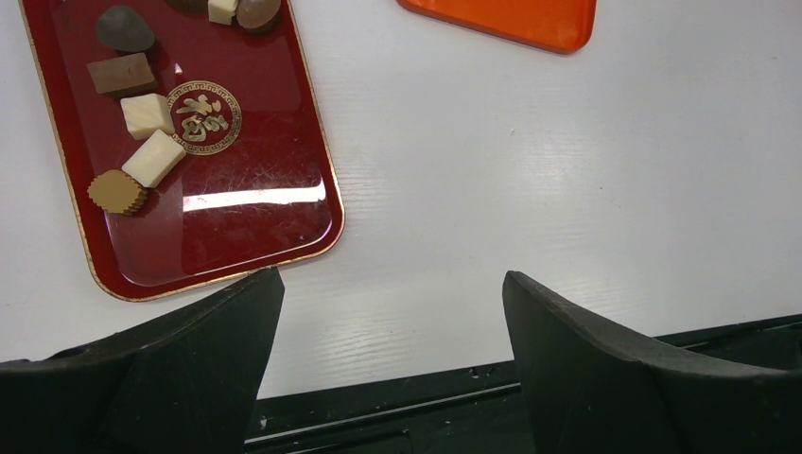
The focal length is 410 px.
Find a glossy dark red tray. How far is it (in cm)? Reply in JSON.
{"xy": [240, 215], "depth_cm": 30.0}
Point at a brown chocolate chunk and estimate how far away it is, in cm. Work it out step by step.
Location: (124, 78)
Edge pixels: (119, 58), (127, 96)
Size in pixels = √((127 − 119)² + (96 − 58)²) = 39 px
Physical size ≈ 2.5 cm
Depth = focal length × physical size / size in pixels = 410 × 2.5 / 39 = 26.3 cm
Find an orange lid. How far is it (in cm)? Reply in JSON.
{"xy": [549, 24], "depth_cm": 36.5}
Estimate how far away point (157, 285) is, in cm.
28.6
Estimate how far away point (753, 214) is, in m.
0.411
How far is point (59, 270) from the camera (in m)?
0.274
